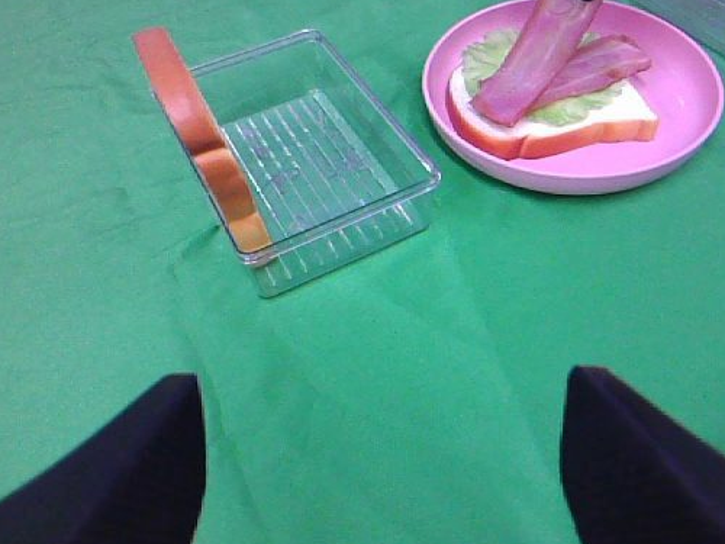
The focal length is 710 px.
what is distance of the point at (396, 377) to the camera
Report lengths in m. 0.405
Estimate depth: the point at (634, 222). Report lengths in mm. 462
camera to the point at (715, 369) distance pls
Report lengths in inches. 15.6
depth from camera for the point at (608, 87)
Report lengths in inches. 19.8
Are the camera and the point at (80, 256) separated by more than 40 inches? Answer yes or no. no
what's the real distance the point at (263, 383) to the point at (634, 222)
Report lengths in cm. 25.7
